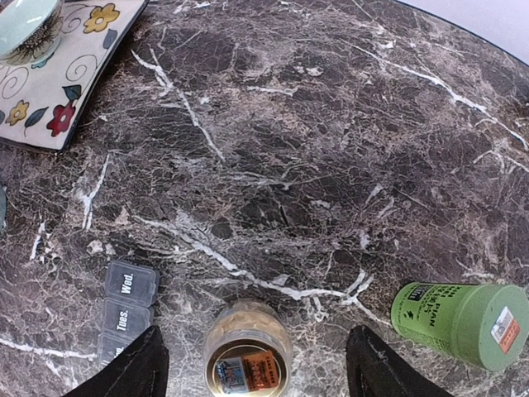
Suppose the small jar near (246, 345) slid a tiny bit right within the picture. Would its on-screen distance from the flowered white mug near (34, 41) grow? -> yes
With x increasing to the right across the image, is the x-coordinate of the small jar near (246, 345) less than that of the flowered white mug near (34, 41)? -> no
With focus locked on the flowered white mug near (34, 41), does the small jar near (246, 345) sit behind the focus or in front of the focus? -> in front of the focus
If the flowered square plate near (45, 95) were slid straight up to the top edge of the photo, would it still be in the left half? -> yes
